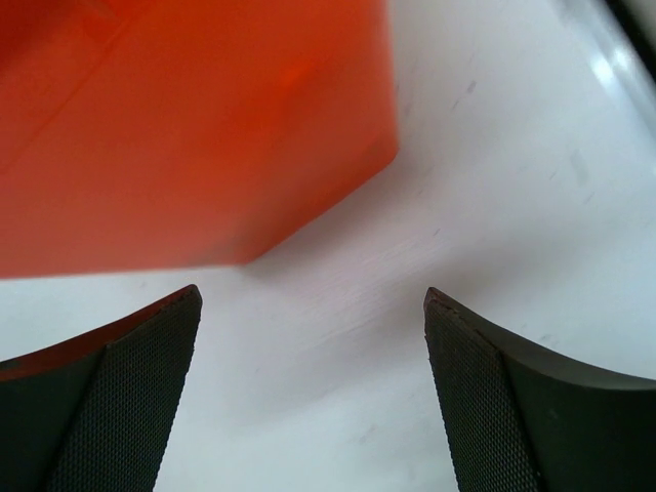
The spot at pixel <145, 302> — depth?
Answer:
46.2 cm.
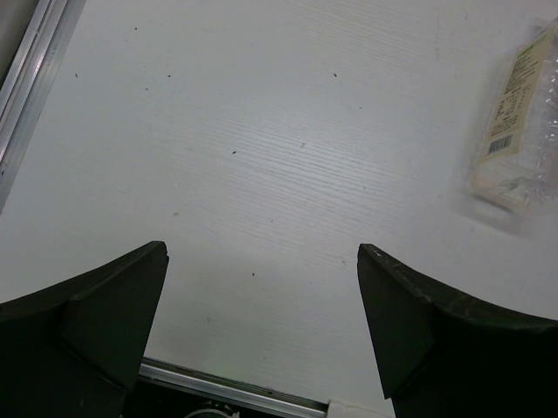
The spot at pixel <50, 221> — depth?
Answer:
31.3 cm.
